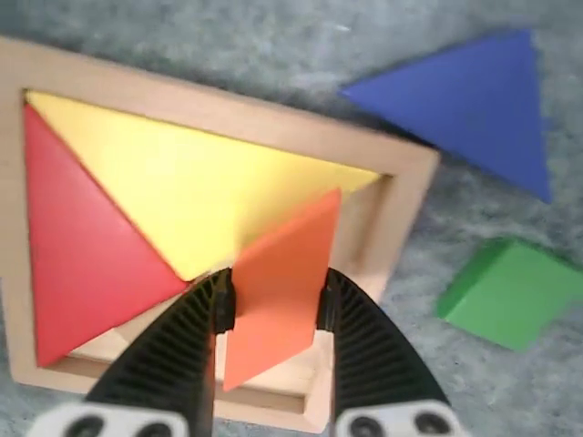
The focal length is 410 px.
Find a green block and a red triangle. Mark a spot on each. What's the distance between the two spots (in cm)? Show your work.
Green block: pixel (510, 291), depth ≈ 14.0 cm
Red triangle: pixel (76, 236), depth ≈ 13.1 cm
Difference in the image plane ≈ 14.3 cm
Depth difference = 14.0 - 13.1 = 0.9 cm
Straight-line distance = √(difference in the image plane² + depth difference²) = √(14.3² + 0.9²) = 14.3 cm
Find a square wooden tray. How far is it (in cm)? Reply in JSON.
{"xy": [273, 123], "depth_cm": 11.7}
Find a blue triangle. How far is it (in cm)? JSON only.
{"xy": [474, 96], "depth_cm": 11.4}
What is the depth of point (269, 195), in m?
0.13
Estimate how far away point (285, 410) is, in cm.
16.6
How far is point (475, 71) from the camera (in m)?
0.11
